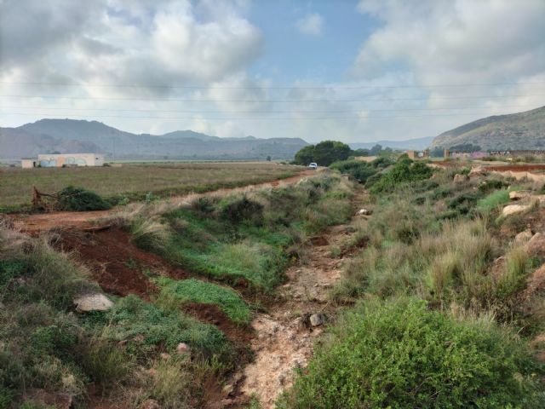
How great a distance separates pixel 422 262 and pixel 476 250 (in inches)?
42.8

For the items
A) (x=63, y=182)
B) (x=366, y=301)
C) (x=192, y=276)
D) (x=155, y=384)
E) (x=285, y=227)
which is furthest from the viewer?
(x=63, y=182)

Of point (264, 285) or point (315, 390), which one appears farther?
point (264, 285)

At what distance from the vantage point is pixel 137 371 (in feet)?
14.6

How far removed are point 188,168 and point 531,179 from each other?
58530 mm

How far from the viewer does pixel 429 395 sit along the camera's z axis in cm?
329

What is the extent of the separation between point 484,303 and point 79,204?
47.2ft

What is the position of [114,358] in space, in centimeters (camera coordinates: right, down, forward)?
(-203, 197, 445)

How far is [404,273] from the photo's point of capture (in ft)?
23.6

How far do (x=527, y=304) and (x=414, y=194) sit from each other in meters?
14.1

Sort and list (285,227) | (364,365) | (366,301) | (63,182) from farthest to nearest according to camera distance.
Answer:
(63,182) > (285,227) > (366,301) > (364,365)

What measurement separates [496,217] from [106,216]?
37.3 feet

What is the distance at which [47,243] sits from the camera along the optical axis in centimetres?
672

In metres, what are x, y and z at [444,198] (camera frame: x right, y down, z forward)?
(7.39, -0.24, 14.95)

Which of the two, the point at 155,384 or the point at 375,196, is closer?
the point at 155,384

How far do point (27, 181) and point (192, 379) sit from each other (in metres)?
35.5

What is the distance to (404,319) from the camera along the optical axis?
402cm

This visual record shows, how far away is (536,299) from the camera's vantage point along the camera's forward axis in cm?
496

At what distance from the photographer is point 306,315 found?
277 inches

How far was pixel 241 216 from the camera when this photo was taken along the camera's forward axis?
579 inches

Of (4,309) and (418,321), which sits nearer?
(418,321)

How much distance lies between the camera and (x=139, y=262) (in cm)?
838

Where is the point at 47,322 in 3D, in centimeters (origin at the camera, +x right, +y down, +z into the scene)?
(-302, 158, 466)
